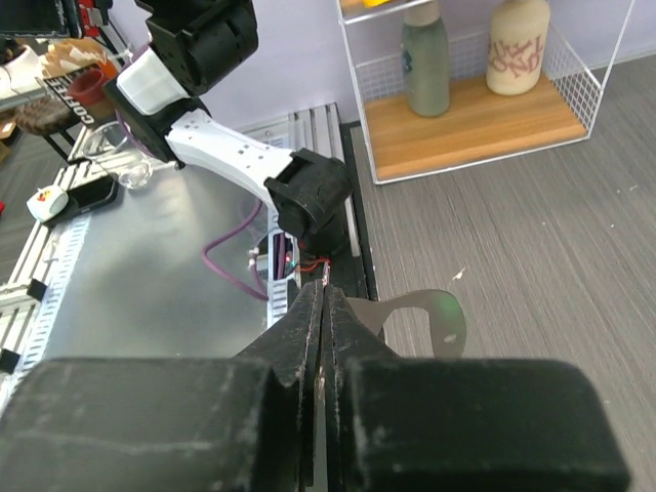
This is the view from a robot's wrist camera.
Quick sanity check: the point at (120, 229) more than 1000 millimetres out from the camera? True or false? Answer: false
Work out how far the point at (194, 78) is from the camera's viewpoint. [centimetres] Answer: roughly 33.5 centimetres
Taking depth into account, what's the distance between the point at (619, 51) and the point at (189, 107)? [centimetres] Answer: roughly 66.0 centimetres
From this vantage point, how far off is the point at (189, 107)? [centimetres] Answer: roughly 49.9 centimetres
